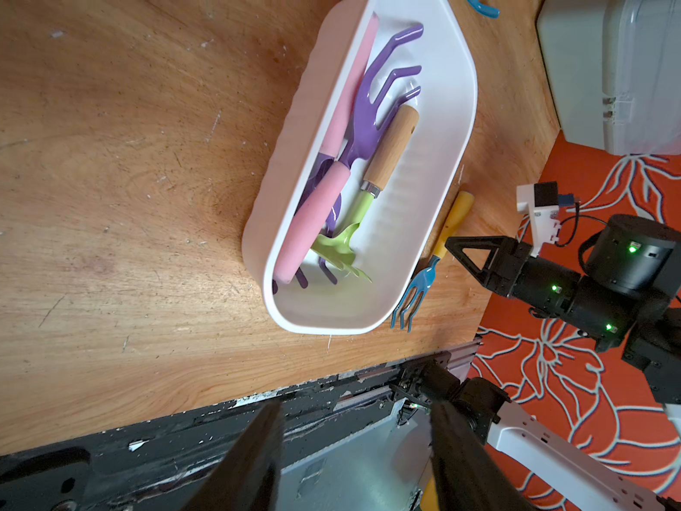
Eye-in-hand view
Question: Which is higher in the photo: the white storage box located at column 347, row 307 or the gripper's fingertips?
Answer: the white storage box located at column 347, row 307

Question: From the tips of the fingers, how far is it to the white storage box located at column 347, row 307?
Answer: 17.7 cm

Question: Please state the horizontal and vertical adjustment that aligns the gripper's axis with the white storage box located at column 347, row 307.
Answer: left: 0.5 cm; down: 7.9 cm

